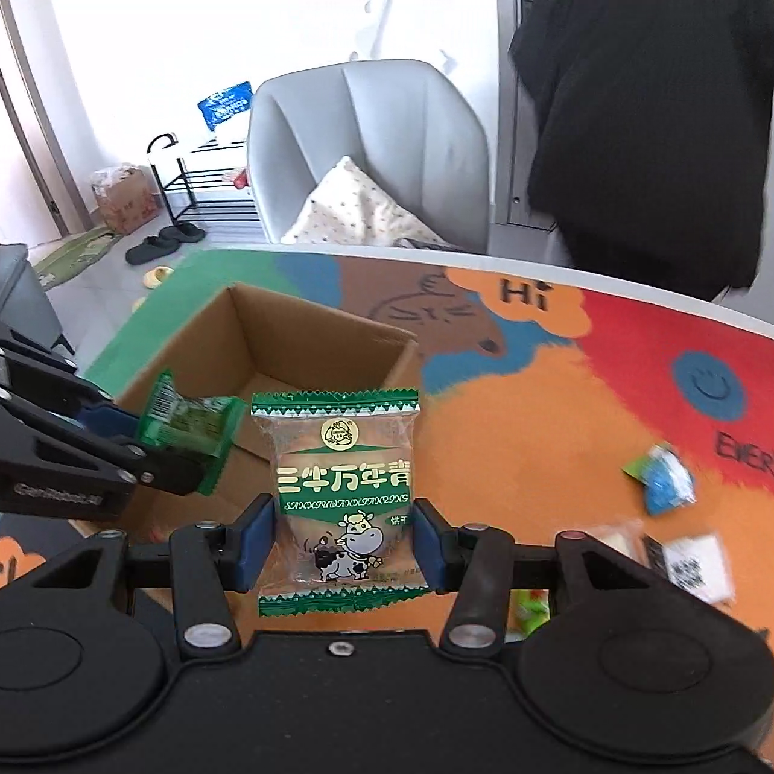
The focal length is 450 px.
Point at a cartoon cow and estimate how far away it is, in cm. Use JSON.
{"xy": [361, 540], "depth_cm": 13.3}
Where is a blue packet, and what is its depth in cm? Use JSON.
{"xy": [663, 477], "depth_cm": 26.9}
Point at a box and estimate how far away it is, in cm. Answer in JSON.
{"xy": [329, 350], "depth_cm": 32.7}
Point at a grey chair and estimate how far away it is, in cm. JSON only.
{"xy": [365, 139], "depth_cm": 80.3}
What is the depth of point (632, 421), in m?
0.331
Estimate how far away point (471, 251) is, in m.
0.905
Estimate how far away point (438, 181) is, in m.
0.838
